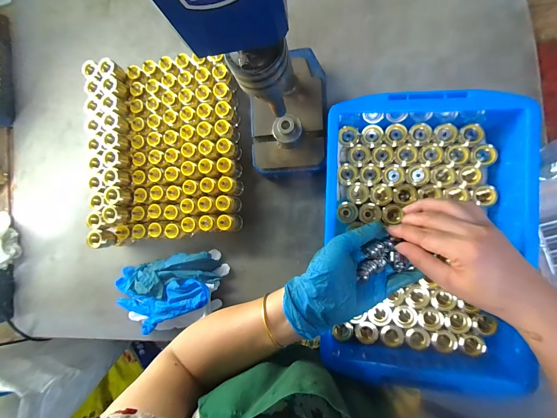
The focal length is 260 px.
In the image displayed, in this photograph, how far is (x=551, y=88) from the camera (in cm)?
39.8

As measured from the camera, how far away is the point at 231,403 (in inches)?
9.81

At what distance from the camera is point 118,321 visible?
48.8cm

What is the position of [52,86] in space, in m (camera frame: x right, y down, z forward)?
(-0.516, -0.280, 0.597)

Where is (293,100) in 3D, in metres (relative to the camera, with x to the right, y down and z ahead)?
(0.024, -0.175, 0.421)

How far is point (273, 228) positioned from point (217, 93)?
0.825 feet

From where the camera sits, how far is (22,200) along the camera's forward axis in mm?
594

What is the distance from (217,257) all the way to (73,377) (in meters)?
0.460

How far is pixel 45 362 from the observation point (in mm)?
566

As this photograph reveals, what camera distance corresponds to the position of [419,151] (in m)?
0.367

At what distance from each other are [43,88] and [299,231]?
2.188 ft

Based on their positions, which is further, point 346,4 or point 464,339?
point 346,4

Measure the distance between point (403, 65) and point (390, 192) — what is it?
9.10 inches

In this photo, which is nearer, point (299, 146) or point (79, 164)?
point (299, 146)

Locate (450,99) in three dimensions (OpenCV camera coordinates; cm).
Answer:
(21.4, -13.7, 32.6)

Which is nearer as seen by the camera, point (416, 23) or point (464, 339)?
point (464, 339)

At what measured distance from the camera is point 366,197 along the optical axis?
38.2 centimetres

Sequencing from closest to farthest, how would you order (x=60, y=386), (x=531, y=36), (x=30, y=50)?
1. (x=531, y=36)
2. (x=60, y=386)
3. (x=30, y=50)

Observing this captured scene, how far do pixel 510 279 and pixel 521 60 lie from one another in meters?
0.383

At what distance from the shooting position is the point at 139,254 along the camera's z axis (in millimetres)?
521

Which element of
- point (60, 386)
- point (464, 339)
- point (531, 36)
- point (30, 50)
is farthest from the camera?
point (30, 50)

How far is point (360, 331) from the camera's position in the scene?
36.7cm

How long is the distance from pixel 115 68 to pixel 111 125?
10.5 cm
